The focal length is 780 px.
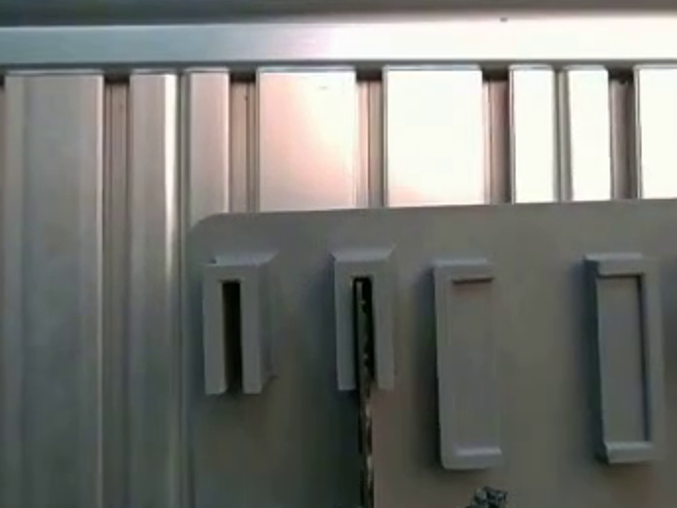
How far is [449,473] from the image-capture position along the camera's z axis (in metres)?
0.238

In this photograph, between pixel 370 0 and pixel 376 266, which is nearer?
pixel 376 266

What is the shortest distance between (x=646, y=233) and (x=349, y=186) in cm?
9.2

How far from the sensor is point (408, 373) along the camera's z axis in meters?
0.237

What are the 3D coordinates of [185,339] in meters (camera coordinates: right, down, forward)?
(-0.047, 0.026, 0.244)

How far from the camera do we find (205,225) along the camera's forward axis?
23.8 cm

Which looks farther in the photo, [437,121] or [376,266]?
[437,121]

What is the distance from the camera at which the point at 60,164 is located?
24.4 cm

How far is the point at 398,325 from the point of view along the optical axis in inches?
9.28

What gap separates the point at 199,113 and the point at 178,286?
0.054 meters

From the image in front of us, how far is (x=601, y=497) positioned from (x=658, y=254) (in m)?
0.075

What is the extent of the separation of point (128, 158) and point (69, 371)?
0.068 metres

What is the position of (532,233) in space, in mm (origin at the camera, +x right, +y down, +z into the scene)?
(59, -6, 235)

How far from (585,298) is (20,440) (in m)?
0.178

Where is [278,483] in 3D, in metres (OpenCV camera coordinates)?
(-0.018, 0.069, 0.240)

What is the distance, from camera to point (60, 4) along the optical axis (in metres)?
0.242

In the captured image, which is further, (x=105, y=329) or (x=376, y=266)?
(x=105, y=329)

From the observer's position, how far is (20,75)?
24.3 cm

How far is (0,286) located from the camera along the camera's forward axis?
24.5cm

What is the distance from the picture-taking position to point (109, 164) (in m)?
0.245

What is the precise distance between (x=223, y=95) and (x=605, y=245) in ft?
0.414
